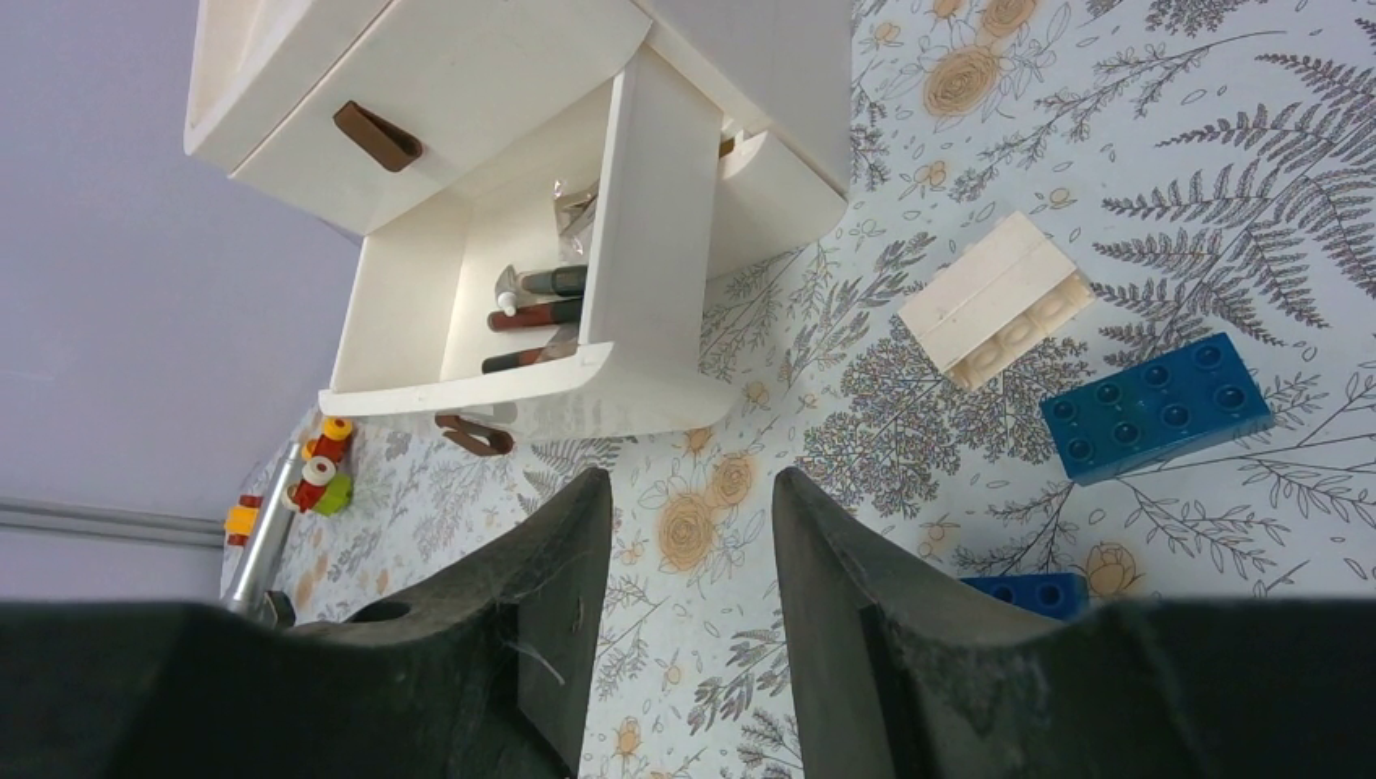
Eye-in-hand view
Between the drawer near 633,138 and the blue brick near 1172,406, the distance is 224 millimetres.
